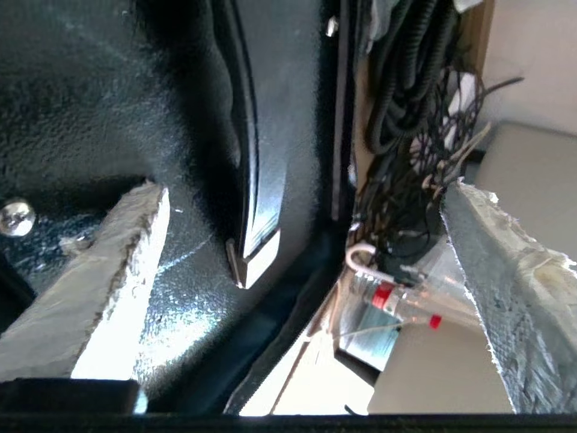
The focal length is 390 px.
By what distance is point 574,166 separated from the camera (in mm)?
950

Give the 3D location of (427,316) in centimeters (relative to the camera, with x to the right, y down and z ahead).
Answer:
(27.9, 19.9, 78.9)

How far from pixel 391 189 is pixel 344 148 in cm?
68.8

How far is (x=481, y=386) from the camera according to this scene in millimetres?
819

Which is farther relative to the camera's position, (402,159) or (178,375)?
(402,159)

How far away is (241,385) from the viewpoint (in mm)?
198

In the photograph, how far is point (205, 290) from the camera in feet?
0.566

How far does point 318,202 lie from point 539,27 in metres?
0.828

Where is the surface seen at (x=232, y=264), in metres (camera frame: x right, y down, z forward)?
(-0.025, 0.022, 0.177)

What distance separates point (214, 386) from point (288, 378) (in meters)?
0.662

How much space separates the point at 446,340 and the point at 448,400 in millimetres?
119

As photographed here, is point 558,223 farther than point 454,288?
Yes

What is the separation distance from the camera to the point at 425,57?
0.580 m

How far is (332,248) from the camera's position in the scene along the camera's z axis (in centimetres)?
27.3

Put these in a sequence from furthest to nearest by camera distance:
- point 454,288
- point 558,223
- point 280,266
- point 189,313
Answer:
point 558,223 → point 454,288 → point 280,266 → point 189,313

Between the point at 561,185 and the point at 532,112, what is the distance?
0.626ft

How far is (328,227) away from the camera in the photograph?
0.275 metres

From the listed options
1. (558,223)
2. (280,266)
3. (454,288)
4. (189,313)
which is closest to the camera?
(189,313)

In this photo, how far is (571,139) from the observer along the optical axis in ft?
3.189

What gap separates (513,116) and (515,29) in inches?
9.62

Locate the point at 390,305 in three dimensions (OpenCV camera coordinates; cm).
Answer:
(21.5, 18.6, 82.2)

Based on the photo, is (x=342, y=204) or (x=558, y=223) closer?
(x=342, y=204)

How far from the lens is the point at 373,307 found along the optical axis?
900 mm
